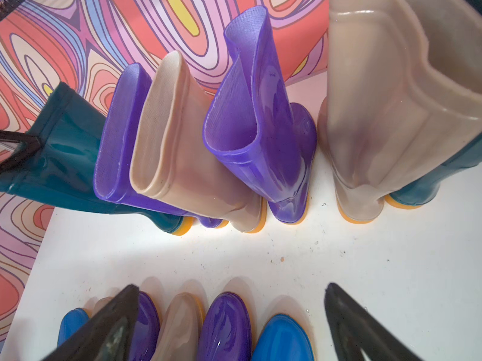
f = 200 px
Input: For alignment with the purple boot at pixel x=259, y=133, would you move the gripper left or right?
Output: right
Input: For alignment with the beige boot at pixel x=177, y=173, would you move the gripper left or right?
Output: left
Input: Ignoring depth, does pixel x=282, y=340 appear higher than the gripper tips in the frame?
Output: no
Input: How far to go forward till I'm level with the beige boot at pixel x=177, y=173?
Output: 4.1 inches
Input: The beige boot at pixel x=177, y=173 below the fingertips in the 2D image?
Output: no
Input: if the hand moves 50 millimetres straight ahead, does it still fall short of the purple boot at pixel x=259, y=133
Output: yes
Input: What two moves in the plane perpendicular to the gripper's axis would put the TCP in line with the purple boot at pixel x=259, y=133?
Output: 0.7 inches right; 2.1 inches up
